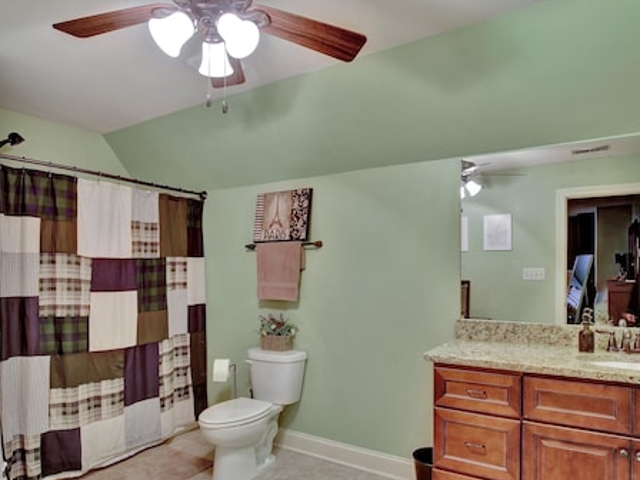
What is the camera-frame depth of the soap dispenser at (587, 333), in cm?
210.0
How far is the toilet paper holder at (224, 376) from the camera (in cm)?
287.3
